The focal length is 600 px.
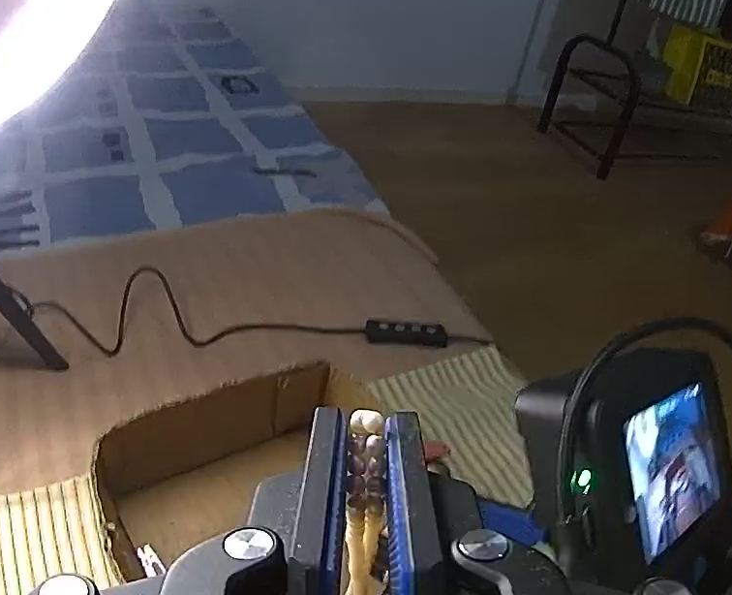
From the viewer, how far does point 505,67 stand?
1.967m

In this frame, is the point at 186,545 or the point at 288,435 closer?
the point at 186,545

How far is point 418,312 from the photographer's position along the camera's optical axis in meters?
0.543

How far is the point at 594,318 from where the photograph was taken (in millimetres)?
1159

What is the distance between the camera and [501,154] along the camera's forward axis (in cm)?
169.4

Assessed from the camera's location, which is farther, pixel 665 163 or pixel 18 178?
pixel 665 163

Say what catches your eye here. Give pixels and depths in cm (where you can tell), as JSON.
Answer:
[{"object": "cream bead strand", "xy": [360, 577]}, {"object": "open cardboard box", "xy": [205, 417], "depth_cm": 34.5}]

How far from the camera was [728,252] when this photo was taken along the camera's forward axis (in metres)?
1.437

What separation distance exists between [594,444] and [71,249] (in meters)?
0.506

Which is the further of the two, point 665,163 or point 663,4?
point 665,163

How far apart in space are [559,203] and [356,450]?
1517 millimetres

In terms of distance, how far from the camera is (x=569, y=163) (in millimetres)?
1757

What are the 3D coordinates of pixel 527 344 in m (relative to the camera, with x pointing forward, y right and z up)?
(1.067, 0.295, -0.087)

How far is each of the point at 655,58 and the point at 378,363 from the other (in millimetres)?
1793

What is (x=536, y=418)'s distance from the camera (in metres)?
0.154

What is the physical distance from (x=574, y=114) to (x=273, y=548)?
2302mm

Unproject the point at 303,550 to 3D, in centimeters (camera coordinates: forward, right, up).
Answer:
(7.9, -0.9, -3.6)

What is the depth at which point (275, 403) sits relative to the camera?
0.375 metres
